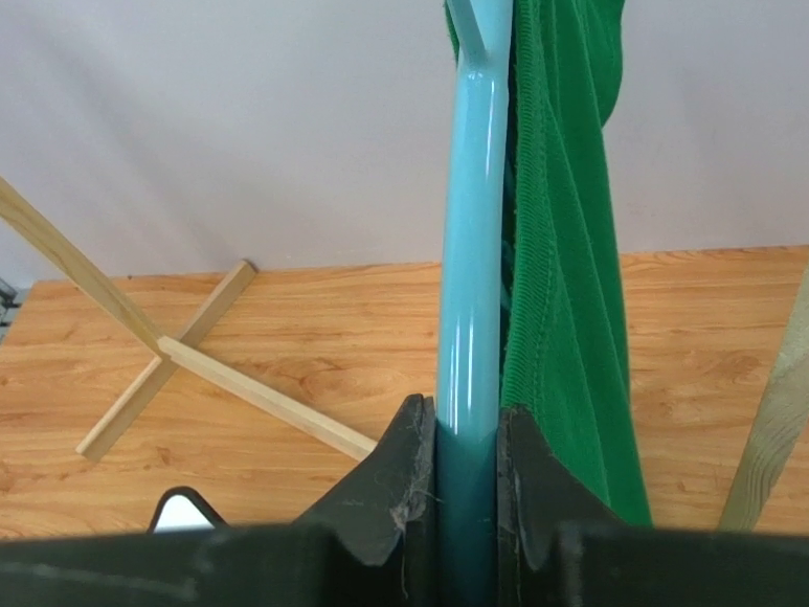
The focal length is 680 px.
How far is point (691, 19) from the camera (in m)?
0.494
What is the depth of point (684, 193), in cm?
64.4
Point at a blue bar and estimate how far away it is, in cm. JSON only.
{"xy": [471, 247], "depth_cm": 13.1}
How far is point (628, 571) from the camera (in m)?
0.035
